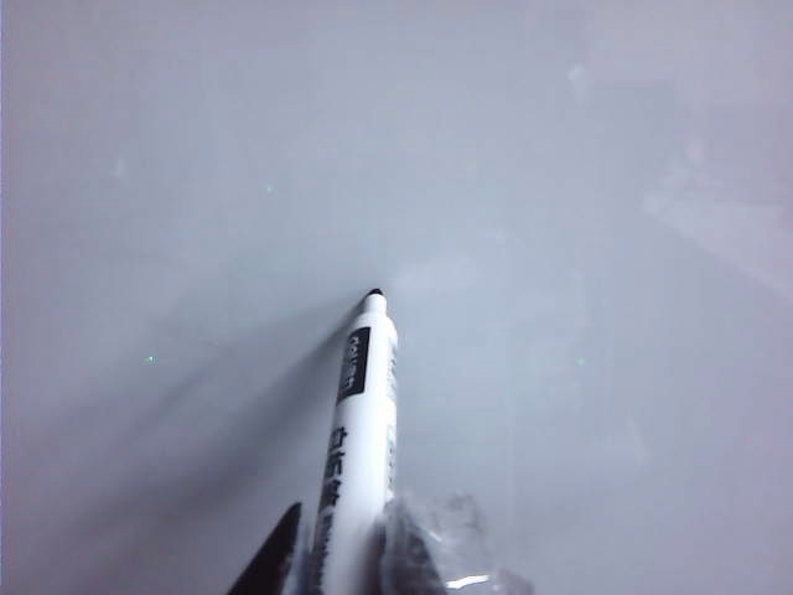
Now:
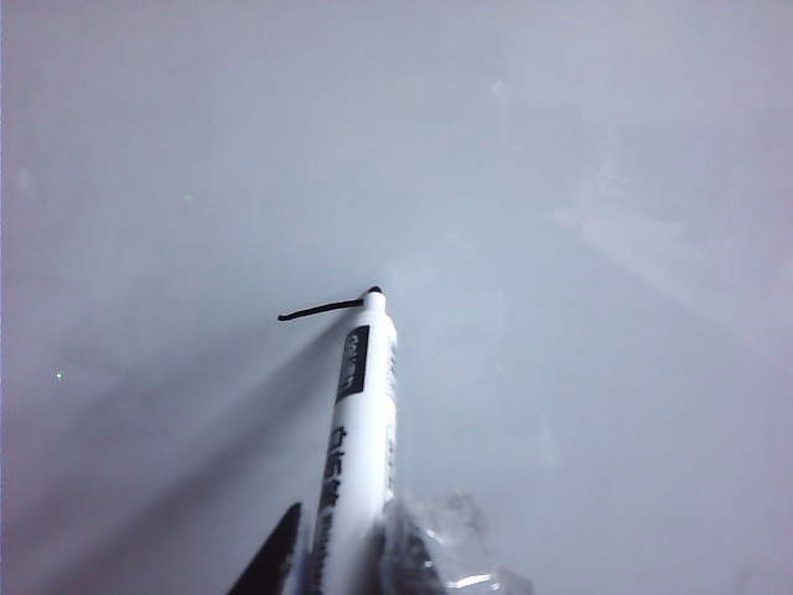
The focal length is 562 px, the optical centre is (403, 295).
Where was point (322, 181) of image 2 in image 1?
[422, 150]
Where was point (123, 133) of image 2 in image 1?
[223, 105]
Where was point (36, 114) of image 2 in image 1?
[140, 89]
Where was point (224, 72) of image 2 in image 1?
[324, 38]
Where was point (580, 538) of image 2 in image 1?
[697, 539]
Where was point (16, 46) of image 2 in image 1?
[120, 19]
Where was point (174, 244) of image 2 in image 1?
[271, 219]
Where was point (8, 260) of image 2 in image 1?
[113, 236]
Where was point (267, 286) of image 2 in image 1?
[363, 262]
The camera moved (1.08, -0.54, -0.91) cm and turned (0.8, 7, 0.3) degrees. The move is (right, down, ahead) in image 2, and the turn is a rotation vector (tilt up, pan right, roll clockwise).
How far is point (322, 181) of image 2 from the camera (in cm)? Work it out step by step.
In image 1: (422, 150)
Lens distortion: small
Corrected for the turn = (422, 150) rotated by (-0.8, -7, -0.3) degrees = (353, 158)
Parallax in x = 353 - 322 = 31 px
Pixels from centre = 353 - 403 = -50 px
Depth = (focal length × move right - pixels from centre × move ahead) / parallax = (562 × 1.08 - (-50) × (-0.91)) / 31 = (606.96 - 45.5) / 31 = 561.46 / 31 = 18.1 cm
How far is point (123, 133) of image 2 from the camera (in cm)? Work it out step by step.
In image 1: (223, 105)
Lens distortion: small
Corrected for the turn = (223, 105) rotated by (-0.8, -7, -0.3) degrees = (144, 106)
Parallax in y = 106 - 133 = -27 px
Pixels from centre = 106 - 295 = -189 px
Depth = (focal length × move down - pixels from centre × move ahead) / parallax = (562 × (-0.54) - (-189) × (-0.91)) / (-27) = (-303.48 - 171.99) / (-27) = -475.47 / (-27) = 17.6 cm
